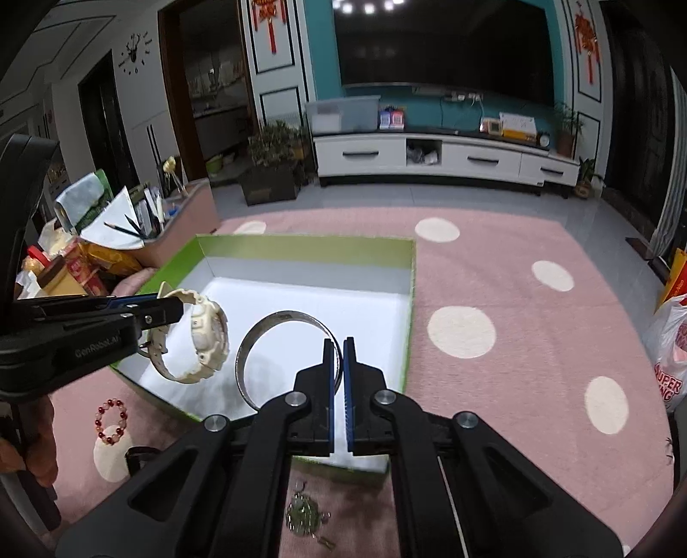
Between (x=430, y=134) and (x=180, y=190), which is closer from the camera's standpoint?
(x=180, y=190)

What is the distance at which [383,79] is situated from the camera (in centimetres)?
144.5

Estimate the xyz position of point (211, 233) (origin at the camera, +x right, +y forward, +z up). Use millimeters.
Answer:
(-256, 482, 90)

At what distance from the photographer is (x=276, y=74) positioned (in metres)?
1.518

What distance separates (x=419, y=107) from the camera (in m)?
1.581

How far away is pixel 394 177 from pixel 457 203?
48.9 cm

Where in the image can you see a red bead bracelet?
[113,423]

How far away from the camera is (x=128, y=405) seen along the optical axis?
0.196 m

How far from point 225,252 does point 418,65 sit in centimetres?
189.3

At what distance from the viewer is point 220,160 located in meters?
2.832

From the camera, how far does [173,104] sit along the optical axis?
170.4 cm

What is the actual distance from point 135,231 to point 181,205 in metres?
0.097

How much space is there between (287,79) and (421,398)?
2.135 metres

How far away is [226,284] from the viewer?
1.109ft

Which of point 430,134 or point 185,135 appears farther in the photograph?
point 185,135

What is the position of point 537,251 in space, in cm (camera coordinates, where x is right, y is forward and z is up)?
(31.0, 32.8, 4.3)

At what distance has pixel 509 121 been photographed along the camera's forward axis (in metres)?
1.431

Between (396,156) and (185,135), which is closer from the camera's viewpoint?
(396,156)
